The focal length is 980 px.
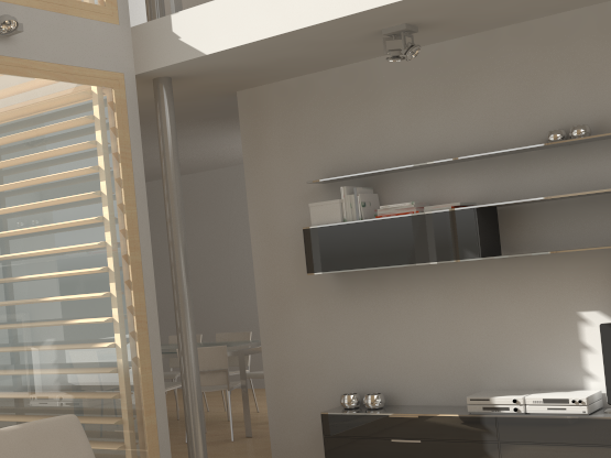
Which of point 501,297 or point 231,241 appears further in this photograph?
point 231,241

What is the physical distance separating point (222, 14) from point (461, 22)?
1.36 meters

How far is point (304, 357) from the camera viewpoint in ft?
22.1

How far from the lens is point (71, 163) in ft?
18.1

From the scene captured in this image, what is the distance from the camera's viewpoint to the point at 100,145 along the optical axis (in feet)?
18.8

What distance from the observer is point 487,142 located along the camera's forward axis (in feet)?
19.6

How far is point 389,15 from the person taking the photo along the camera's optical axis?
5.31 m

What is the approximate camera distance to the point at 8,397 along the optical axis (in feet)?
16.3

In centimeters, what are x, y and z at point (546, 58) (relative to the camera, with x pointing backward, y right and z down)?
(-575, 137, -97)

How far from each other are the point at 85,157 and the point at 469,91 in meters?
2.34

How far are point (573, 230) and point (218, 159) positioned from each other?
5862mm

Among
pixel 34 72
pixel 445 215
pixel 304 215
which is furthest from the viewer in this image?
pixel 304 215

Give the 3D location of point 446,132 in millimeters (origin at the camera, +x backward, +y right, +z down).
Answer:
(-6107, 860, -590)

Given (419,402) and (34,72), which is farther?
(419,402)

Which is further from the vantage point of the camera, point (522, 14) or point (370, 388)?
point (370, 388)

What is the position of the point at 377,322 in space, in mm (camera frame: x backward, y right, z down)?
(-6404, 462, 607)

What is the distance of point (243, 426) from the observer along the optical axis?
889cm

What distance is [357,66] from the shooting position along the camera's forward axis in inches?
254

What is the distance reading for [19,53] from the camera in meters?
5.29

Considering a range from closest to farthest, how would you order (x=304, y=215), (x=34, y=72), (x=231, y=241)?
(x=34, y=72)
(x=304, y=215)
(x=231, y=241)

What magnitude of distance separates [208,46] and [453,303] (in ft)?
7.08

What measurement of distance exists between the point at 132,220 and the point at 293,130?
1424 millimetres

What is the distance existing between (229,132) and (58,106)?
356 cm
